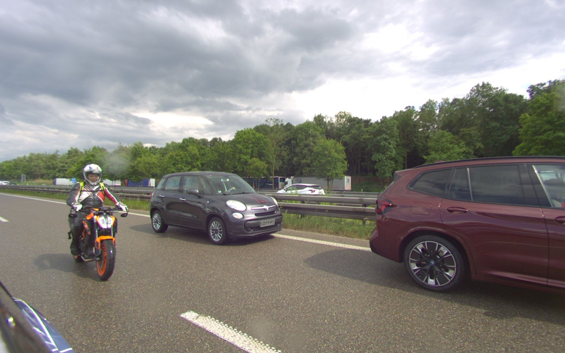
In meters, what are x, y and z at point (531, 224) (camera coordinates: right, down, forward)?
(2.63, 0.49, 3.20)

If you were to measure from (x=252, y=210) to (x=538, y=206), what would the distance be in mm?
4746

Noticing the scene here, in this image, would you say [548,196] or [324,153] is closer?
[548,196]

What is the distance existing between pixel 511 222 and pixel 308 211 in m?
5.61

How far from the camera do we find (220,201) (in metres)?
6.62

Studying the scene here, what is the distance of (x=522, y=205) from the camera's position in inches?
128

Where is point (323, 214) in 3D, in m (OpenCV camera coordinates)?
(1.11, 1.02, 8.27)

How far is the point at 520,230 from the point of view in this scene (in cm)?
322

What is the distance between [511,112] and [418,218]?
63444 millimetres

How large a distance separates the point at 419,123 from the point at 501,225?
79.4 m

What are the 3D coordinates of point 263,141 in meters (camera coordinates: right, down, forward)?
(-3.62, -6.20, 55.10)

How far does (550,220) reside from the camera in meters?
3.10

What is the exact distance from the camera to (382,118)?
78.6 m

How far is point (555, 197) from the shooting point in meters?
3.19

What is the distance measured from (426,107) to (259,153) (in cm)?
3739

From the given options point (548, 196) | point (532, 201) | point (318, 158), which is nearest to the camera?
point (548, 196)

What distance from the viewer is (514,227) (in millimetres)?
3261

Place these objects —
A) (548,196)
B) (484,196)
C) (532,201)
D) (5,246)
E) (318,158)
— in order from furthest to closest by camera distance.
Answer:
(318,158) > (5,246) > (532,201) > (484,196) > (548,196)

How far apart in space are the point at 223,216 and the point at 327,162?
38475mm

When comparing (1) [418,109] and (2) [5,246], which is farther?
(1) [418,109]

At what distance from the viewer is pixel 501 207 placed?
342 cm

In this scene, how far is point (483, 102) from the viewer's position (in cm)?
5695

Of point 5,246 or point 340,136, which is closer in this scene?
point 5,246
